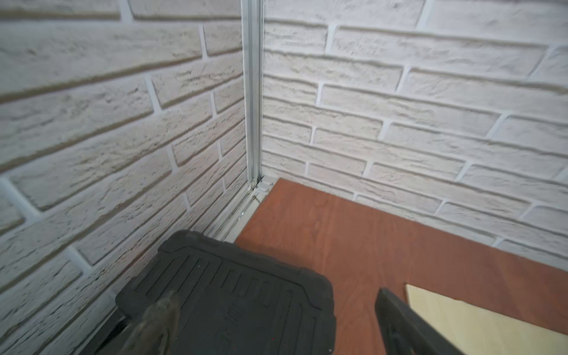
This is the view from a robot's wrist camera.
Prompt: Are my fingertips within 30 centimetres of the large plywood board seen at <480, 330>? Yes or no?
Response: No.

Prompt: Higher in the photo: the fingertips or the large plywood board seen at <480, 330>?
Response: The fingertips.

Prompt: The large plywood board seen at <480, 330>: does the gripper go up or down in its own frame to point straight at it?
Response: Down.

